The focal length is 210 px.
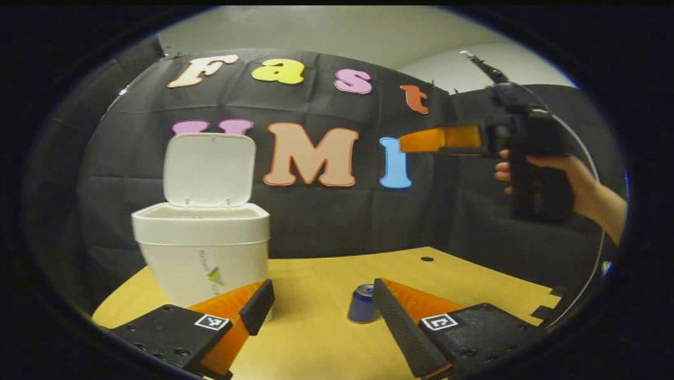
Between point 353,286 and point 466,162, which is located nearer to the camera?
point 353,286

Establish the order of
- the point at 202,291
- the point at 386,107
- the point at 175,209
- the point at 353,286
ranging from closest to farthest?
the point at 202,291 < the point at 175,209 < the point at 353,286 < the point at 386,107

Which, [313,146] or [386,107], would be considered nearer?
[313,146]

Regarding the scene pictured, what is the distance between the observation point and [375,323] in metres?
0.32

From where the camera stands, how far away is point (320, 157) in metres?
0.75

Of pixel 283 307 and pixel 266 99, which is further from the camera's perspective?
pixel 266 99

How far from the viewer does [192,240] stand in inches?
8.22

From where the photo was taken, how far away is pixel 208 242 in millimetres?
221

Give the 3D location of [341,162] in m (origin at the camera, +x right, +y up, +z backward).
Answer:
(0.019, 0.126, -0.782)

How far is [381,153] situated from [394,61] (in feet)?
5.36

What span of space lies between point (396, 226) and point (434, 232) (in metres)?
0.24

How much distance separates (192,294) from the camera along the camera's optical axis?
21.0cm

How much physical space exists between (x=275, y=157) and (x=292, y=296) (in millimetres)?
528

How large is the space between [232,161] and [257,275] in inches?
10.80

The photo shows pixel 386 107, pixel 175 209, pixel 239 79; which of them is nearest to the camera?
pixel 175 209

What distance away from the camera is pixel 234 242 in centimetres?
24.1

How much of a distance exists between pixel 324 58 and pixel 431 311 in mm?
1075

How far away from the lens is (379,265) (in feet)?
2.21

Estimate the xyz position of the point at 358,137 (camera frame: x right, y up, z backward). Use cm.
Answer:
(9.3, 24.7, -80.7)

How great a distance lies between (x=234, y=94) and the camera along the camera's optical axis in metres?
0.64

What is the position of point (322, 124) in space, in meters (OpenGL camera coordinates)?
(-0.057, 0.298, -0.761)

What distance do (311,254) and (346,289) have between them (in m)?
0.29

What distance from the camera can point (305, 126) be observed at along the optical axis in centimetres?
73.8
